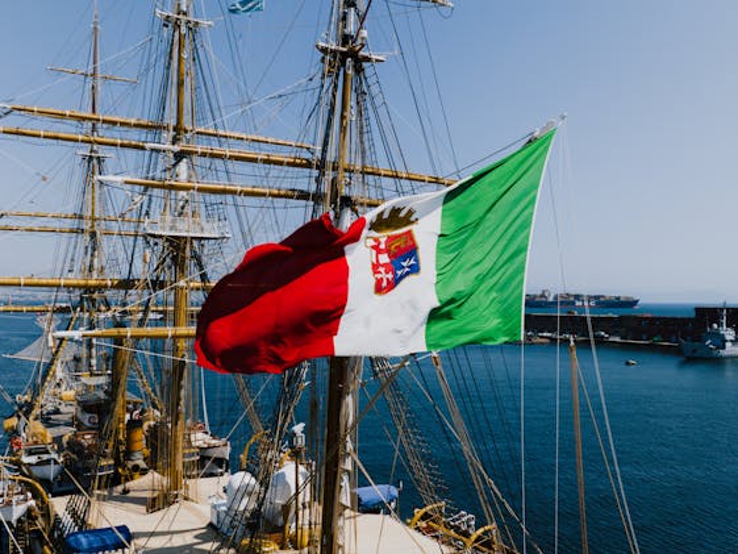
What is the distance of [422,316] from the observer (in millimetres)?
9941

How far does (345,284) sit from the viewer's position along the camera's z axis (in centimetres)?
1008

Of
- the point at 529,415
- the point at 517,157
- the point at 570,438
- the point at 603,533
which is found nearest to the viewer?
the point at 517,157

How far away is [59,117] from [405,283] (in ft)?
92.3

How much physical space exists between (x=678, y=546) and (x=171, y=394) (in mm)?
23514

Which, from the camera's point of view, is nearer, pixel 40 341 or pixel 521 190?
pixel 521 190

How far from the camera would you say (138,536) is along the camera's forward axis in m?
17.2

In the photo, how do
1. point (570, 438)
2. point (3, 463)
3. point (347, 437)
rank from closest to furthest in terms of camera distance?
point (347, 437) < point (3, 463) < point (570, 438)

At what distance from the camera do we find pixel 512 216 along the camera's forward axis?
978cm

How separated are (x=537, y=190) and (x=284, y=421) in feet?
25.1

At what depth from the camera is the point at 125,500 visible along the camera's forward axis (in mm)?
21040

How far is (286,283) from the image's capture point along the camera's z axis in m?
10.4

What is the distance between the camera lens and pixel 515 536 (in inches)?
1130

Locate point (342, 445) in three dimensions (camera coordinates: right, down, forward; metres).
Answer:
(-0.48, 3.05, 10.87)

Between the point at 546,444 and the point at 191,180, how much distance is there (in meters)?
33.7

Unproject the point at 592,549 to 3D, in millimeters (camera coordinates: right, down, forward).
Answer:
(9968, 12181, 27452)

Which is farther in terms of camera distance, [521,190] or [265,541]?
[265,541]

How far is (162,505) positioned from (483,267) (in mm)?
15469

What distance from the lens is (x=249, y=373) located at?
9.79 metres

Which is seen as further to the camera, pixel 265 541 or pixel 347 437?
pixel 265 541

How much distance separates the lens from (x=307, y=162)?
76.5 ft

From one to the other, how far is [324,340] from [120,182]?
1401 centimetres

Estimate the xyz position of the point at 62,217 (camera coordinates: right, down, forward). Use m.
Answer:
(-25.01, -4.83, 47.63)
